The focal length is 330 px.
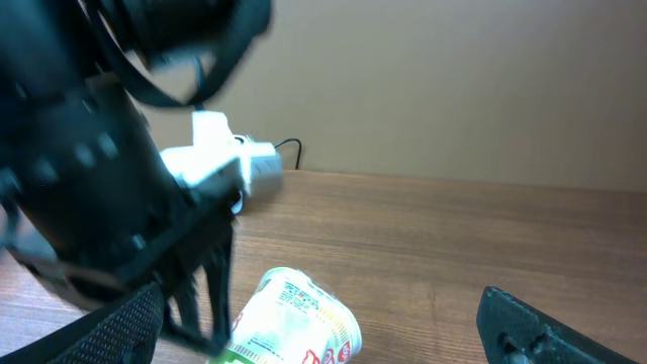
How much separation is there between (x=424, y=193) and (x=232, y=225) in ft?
1.510

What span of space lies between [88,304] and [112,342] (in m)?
0.087

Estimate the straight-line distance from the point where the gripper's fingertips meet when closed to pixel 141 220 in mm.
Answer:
87

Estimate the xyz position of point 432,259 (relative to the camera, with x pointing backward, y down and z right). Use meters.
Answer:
(-0.410, 0.098, 0.140)

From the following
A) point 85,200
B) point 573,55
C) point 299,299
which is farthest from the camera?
point 573,55

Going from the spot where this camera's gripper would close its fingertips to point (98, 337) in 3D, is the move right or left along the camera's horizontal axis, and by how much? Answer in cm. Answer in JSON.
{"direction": "left", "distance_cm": 4.6}

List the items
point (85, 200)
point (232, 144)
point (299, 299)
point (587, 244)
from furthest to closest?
point (587, 244) → point (299, 299) → point (232, 144) → point (85, 200)

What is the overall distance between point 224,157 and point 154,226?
6.2cm

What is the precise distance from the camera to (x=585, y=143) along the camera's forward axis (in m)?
0.562

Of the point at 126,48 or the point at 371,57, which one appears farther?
the point at 371,57

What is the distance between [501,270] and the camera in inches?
15.45

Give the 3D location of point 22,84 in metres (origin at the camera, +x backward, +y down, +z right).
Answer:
(-0.105, -0.031, -0.096)

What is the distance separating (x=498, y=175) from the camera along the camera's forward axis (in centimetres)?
60.9

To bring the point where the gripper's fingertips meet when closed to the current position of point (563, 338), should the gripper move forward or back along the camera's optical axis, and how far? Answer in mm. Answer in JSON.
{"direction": "back", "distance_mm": 31}

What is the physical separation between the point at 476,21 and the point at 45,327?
663 mm

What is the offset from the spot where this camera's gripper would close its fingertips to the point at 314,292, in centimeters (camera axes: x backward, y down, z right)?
(-14.2, 4.6, -0.4)

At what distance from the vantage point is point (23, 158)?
11.1 cm

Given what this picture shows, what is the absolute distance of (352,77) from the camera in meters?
0.565

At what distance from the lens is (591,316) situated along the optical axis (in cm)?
32.9

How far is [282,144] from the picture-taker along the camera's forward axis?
63.8 cm

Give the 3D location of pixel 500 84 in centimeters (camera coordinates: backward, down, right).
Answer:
(-53.9, -16.0, 29.9)

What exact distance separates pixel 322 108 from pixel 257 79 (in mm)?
129

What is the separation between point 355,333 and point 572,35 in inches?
21.80

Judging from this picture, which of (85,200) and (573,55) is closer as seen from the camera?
(85,200)

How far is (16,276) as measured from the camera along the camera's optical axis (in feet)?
1.214

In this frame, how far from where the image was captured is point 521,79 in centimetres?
53.1
